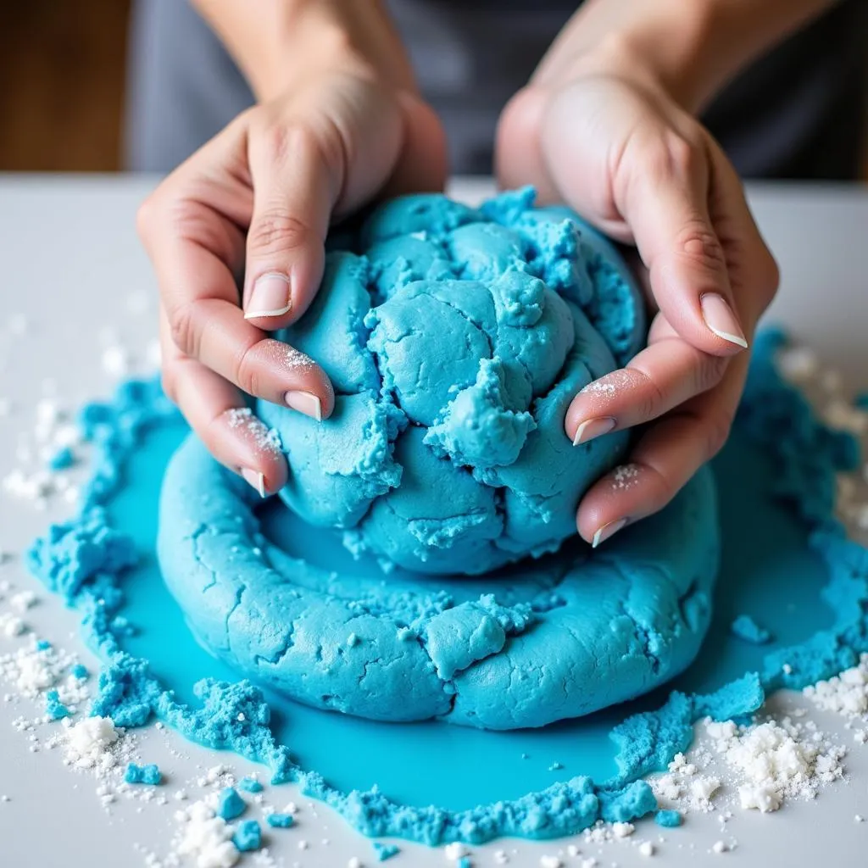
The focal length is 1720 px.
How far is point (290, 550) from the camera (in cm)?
52.1
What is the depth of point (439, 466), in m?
0.48
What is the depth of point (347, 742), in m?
0.48
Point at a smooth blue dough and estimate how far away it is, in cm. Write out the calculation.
Pixel: (427, 626)
Edges: (167, 583), (705, 631)
Size in pixels = √((705 − 167)² + (631 − 583)²) = 540 px
Actual size ≈ 15.3 cm
Distance = focal length × actual size ÷ size in pixels = 1720 × 15.3 ÷ 540 = 48.7 cm
